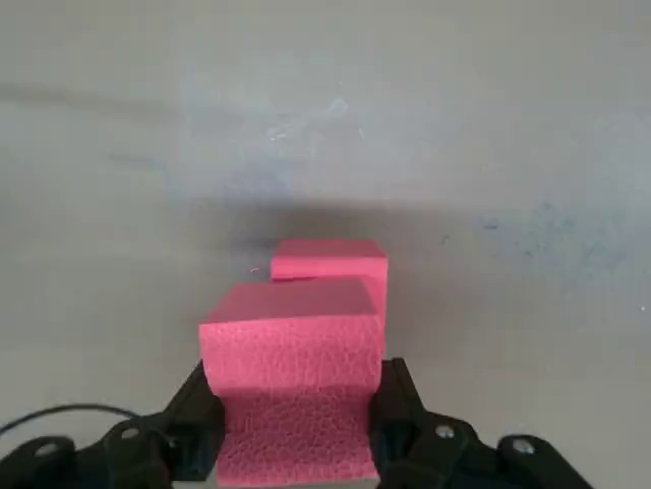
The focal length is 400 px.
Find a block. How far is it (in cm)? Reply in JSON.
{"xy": [292, 348], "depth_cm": 11.4}
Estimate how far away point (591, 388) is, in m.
0.289
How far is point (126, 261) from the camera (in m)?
0.259
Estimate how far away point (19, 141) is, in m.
0.243
